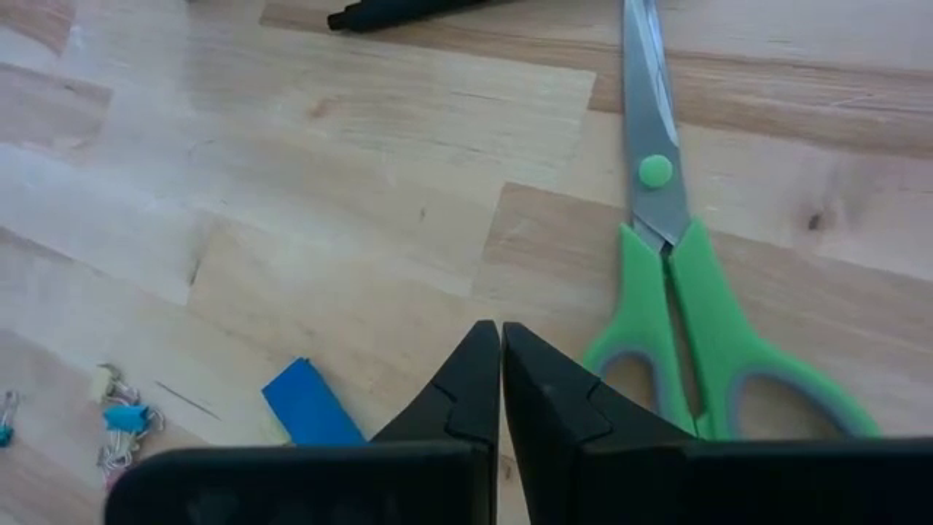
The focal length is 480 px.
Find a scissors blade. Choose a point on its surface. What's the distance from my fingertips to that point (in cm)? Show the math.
Where the fingertips would meet: at (510, 344), depth ~ 10.9 cm
Scissors blade: at (659, 203), depth ~ 14.7 cm
Forward = object depth - fingertip depth = 14.7 - 10.9 = 3.8 cm
Right of the fingertips ~ 5.0 cm
Down from the fingertips ~ -3.7 cm
Straight-line distance = sqrt(forward**2 + right**2 + down**2) = sqrt(3.8**2 + 5.0**2 + (-3.7)**2) = 7.3 cm
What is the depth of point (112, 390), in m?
0.21
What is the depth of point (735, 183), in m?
0.14
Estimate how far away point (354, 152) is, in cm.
18.8
